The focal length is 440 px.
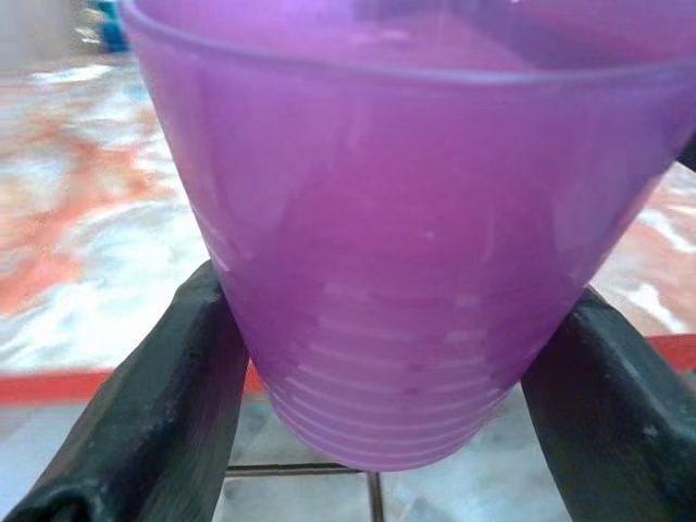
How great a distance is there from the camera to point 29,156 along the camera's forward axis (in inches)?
16.80

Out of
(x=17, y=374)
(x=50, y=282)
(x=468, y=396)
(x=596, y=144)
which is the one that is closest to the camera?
(x=596, y=144)

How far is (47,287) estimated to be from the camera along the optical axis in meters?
0.24

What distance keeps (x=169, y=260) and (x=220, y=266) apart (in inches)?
7.85

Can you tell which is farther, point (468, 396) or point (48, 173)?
point (48, 173)

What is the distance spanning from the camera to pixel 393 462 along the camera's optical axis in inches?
3.52

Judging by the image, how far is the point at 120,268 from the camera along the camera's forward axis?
9.76 inches

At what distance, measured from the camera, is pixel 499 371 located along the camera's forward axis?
70 millimetres

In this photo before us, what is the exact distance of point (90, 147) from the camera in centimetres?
42.6

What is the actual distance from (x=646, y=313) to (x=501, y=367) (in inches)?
6.31

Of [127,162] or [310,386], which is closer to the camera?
[310,386]

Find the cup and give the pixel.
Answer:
(404, 238)

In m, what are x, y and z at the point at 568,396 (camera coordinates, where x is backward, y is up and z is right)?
(-0.069, -0.022, 0.034)

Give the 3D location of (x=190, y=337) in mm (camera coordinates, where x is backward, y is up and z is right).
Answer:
(-63, -12, -23)

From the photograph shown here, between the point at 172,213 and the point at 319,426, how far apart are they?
247 millimetres

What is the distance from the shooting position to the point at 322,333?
0.06 m

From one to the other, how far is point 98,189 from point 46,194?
45mm

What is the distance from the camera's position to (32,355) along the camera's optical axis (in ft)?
0.65
